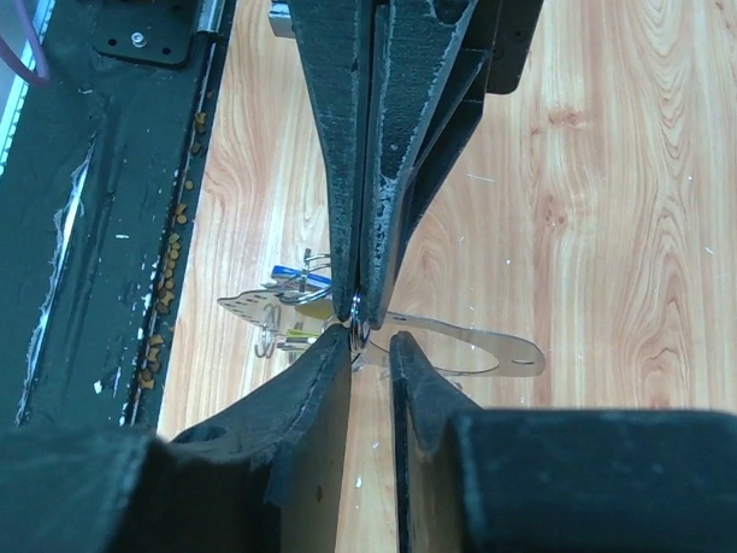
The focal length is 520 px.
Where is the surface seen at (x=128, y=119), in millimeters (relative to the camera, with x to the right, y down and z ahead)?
(-179, -117, 392)

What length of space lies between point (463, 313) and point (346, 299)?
264mm

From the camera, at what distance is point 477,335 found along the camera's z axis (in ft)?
1.246

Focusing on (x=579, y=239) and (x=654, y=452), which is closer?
(x=654, y=452)

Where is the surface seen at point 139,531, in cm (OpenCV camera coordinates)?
(-1.6, 1.7, 3.5)

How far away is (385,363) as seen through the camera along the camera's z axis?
36.8 cm

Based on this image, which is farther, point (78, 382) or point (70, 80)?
point (70, 80)

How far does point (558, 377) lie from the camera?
0.378 meters

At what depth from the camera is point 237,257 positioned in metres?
0.378

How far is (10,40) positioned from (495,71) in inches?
16.17

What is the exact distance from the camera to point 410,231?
146 mm

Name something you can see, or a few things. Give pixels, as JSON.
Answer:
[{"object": "keys", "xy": [282, 307]}]

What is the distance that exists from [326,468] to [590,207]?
0.376 meters

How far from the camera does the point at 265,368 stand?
36.2 centimetres

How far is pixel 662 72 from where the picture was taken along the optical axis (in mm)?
449

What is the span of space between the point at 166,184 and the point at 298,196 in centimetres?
9.6

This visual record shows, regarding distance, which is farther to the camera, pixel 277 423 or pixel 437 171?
pixel 437 171

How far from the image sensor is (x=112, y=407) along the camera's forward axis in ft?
1.142
